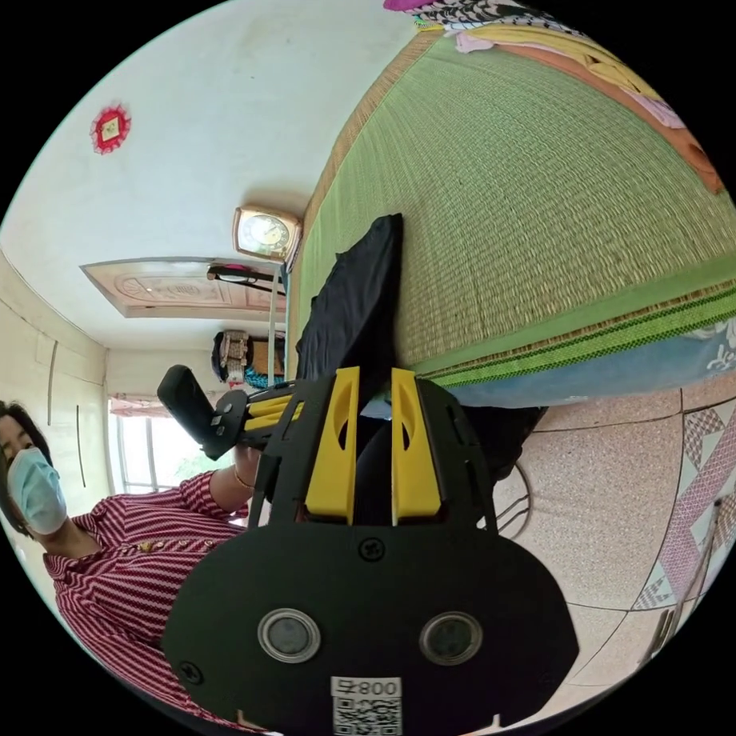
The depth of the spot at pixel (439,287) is 24.4 cm.
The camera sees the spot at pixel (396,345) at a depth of 30.0 cm.
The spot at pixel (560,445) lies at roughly 53.3 cm from the camera.
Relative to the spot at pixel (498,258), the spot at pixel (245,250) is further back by 111.3 cm.
